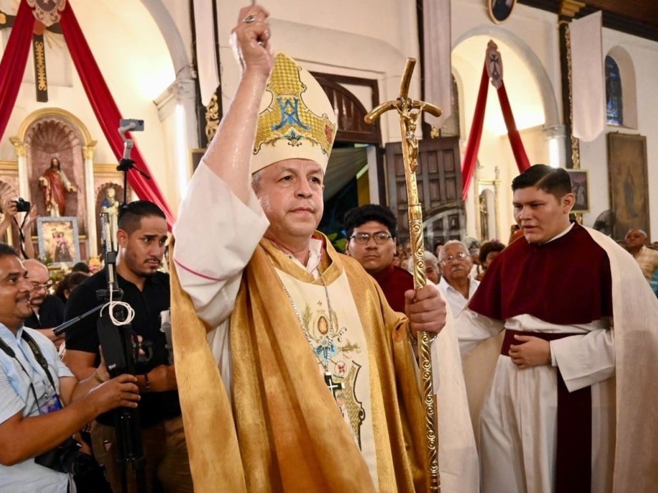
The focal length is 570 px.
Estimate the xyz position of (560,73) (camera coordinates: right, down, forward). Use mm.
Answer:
(4915, -3660, 12118)

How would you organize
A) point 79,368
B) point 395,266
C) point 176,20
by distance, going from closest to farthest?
point 79,368 < point 395,266 < point 176,20

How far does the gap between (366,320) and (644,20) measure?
15.1 meters

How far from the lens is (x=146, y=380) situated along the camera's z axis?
2.36 m

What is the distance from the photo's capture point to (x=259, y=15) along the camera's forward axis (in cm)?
134

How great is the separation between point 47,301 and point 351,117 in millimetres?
5914

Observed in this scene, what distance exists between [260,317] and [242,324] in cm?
7

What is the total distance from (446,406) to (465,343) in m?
0.85

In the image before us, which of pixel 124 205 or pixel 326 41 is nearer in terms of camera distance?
pixel 124 205

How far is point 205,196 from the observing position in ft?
4.21

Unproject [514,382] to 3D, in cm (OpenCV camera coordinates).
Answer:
(92, 67, 284)

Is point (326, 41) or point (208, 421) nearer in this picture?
point (208, 421)

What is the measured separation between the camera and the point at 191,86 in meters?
7.91

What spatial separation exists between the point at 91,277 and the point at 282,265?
4.91 ft

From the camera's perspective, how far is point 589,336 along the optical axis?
264cm

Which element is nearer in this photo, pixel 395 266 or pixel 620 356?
pixel 620 356

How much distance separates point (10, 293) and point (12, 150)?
27.8ft

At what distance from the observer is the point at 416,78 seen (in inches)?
377

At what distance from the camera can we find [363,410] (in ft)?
5.49

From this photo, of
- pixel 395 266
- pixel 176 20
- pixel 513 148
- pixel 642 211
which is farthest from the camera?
pixel 642 211

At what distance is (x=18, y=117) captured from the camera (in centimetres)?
936

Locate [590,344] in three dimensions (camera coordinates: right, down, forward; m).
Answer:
(1.20, 0.45, 2.62)

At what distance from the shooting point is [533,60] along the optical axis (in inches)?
462
